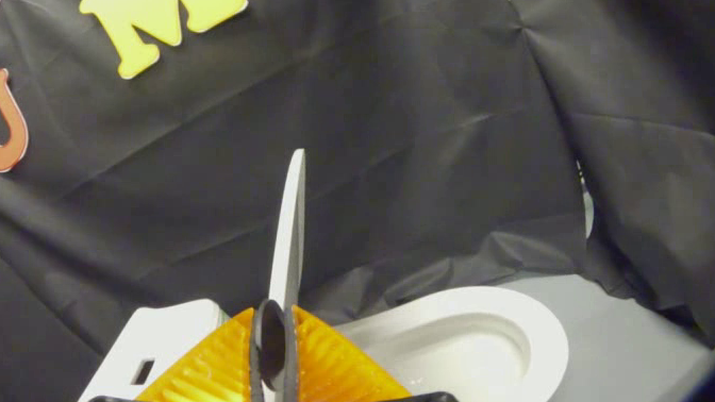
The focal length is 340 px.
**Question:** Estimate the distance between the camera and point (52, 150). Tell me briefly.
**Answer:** Depth: 715 mm.

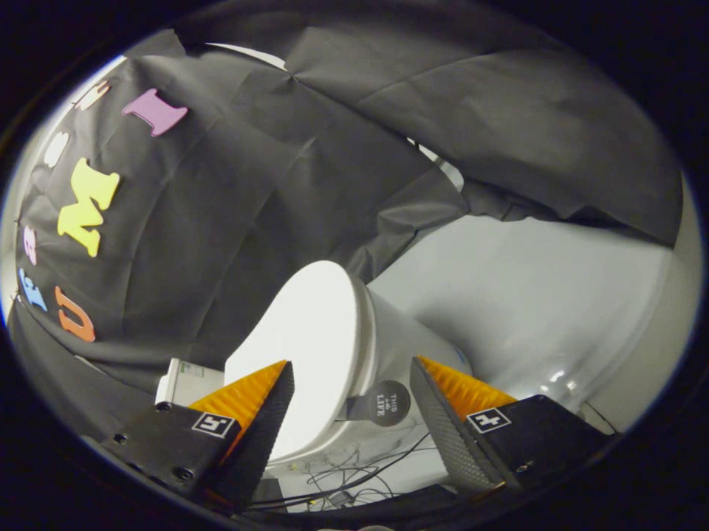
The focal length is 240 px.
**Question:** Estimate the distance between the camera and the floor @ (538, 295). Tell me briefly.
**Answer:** Depth: 428 mm.

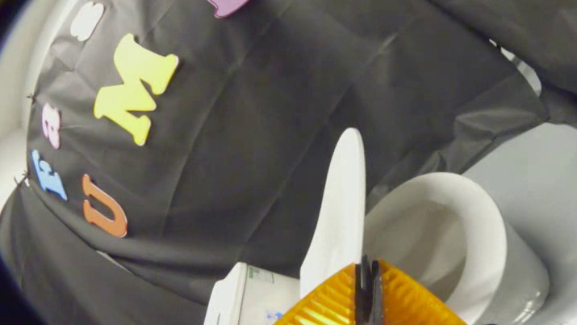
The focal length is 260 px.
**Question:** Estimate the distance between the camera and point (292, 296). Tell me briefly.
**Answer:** Depth: 541 mm.

